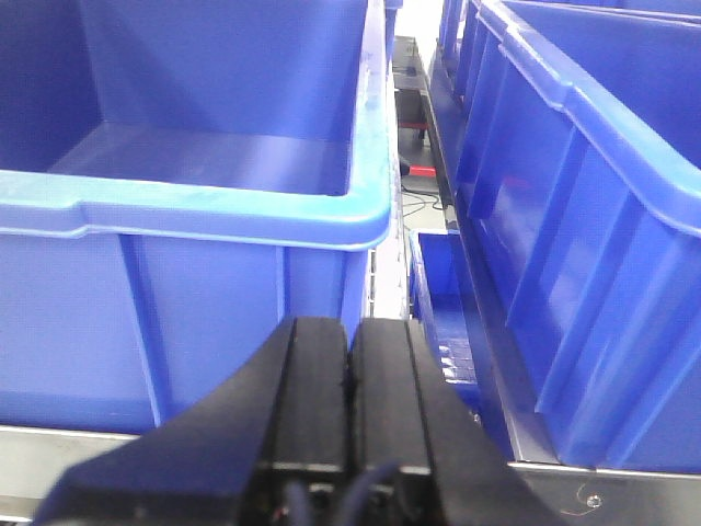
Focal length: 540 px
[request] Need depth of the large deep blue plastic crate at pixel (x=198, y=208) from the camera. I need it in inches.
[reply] Around 8.1in.
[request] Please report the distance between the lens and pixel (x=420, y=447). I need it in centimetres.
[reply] Estimated at 7.7cm.
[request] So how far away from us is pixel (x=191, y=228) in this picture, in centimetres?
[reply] Maybe 20.5cm.
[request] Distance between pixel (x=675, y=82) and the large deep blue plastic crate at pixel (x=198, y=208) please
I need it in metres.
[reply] Best guess: 0.470m.
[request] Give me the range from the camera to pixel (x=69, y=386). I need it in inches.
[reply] Looks like 11.2in.
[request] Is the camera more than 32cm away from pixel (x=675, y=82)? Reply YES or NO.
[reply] YES.
